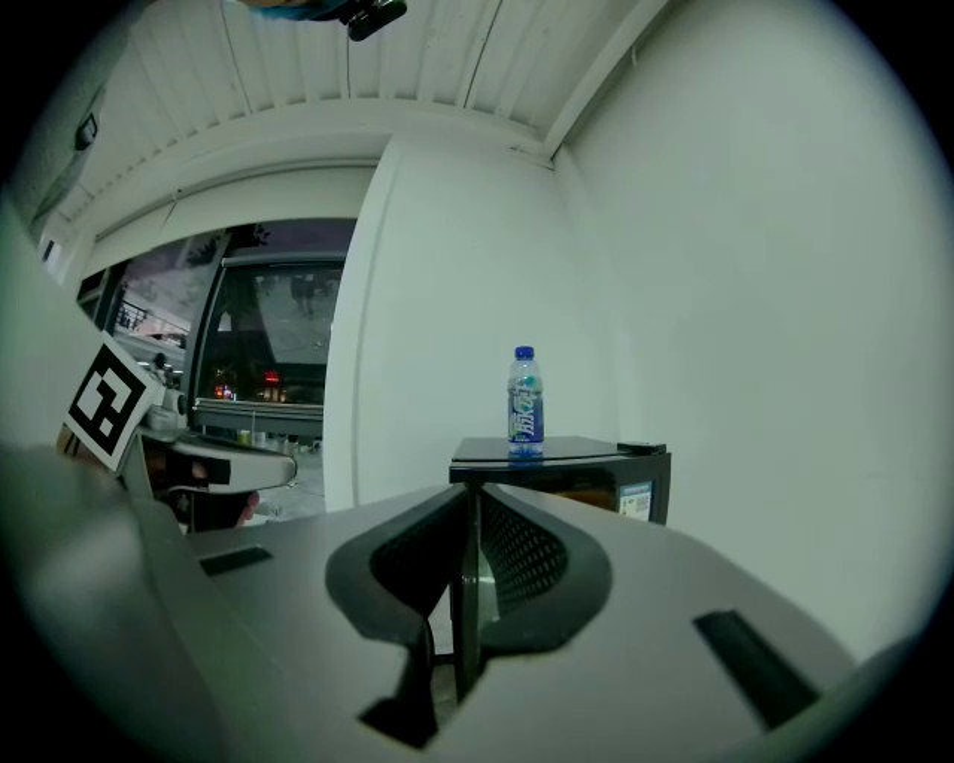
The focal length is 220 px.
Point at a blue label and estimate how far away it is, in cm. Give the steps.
Pixel: (525, 401)
Opposite edges: (526, 389), (526, 441)
Size in the image = 441 - 389 = 52 px
Physical size ~ 9.8 cm
Distance from the camera = focal length * physical size / size in the image = 220 * 9.8 / 52 = 41.5 cm
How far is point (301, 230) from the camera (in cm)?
88.3
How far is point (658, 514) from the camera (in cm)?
29.4
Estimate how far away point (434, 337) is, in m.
0.752
